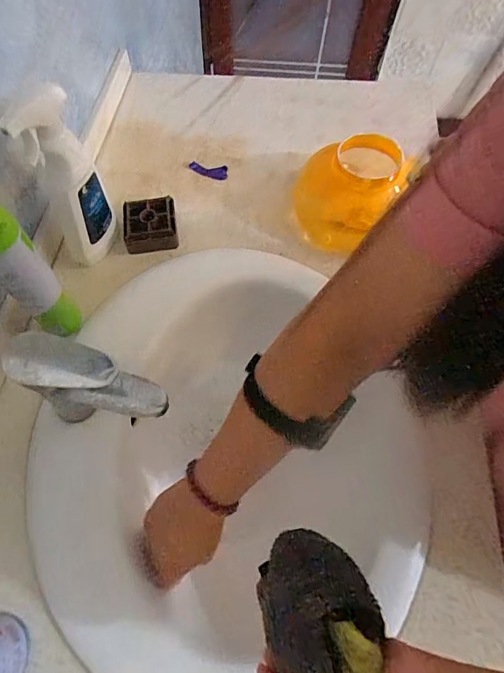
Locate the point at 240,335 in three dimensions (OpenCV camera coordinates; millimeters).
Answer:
(-21, -10, 638)

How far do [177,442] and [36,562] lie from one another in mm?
204

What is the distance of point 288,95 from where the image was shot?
773 millimetres

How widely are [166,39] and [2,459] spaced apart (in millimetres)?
1285

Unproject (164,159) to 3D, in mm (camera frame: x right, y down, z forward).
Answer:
(-157, -319, 700)

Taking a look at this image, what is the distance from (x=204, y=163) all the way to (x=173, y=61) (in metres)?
0.900

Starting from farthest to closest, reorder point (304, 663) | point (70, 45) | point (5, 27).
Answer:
point (70, 45), point (5, 27), point (304, 663)

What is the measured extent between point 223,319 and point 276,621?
0.376m

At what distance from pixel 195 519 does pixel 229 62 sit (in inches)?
66.54

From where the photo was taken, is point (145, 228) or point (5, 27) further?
point (145, 228)

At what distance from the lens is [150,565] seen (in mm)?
478

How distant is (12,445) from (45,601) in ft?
0.541

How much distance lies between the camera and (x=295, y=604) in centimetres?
32.0

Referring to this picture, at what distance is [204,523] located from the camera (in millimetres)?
488

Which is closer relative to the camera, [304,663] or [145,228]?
[304,663]

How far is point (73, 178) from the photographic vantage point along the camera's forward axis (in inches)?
18.78

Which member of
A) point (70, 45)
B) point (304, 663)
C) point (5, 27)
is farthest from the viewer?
point (70, 45)

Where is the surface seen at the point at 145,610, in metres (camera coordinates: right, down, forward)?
(-0.115, 0.273, 0.488)

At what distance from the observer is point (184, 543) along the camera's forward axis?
18.91 inches

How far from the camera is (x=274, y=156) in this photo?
72.4 centimetres

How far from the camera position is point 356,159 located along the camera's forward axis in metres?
0.688

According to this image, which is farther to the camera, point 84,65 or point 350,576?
point 84,65

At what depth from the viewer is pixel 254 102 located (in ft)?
2.505
